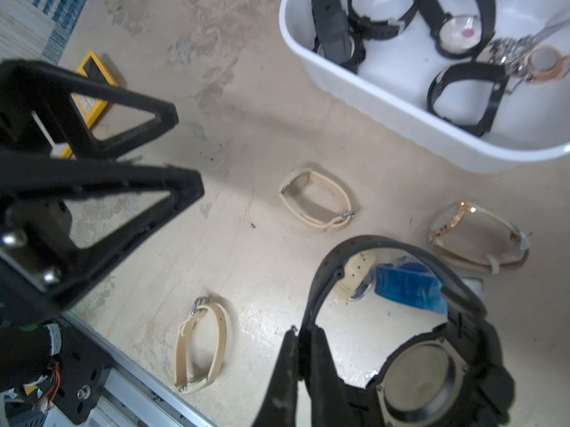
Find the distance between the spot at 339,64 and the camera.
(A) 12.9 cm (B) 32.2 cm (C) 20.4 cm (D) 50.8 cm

(C) 20.4 cm

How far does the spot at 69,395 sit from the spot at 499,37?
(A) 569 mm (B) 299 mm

(A) 569 mm

